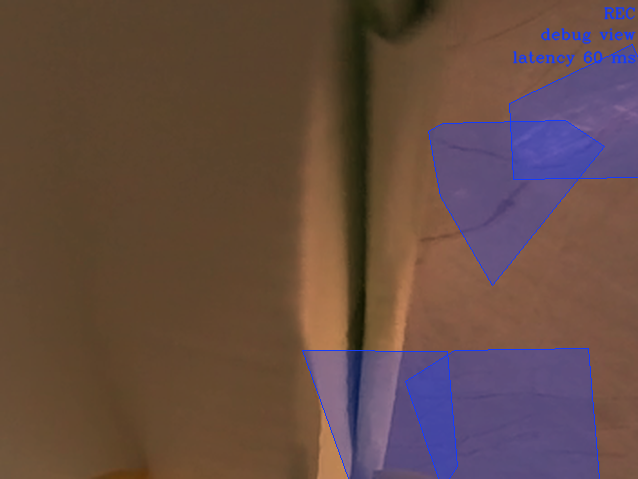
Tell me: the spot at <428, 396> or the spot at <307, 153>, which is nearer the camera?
The spot at <307, 153>.
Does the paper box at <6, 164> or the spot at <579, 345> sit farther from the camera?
The spot at <579, 345>.
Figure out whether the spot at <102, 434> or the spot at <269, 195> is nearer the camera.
The spot at <269, 195>.
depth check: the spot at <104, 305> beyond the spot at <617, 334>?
No.
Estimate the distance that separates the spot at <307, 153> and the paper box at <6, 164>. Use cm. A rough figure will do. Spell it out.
Four centimetres.
